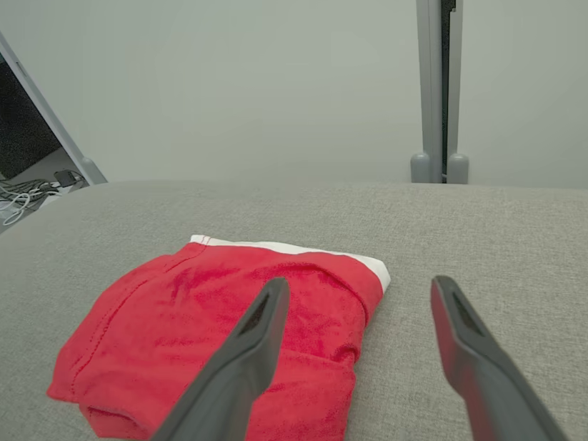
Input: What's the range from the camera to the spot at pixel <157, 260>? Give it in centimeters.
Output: 26.7 centimeters
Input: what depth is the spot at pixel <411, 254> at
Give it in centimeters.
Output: 27.1 centimeters
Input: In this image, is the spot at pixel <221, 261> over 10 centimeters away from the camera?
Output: yes
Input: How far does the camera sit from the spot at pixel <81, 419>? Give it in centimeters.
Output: 23.5 centimeters
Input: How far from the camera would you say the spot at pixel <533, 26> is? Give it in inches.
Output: 18.8 inches
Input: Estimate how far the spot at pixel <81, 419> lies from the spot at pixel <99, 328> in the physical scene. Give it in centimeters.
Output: 7.8 centimeters
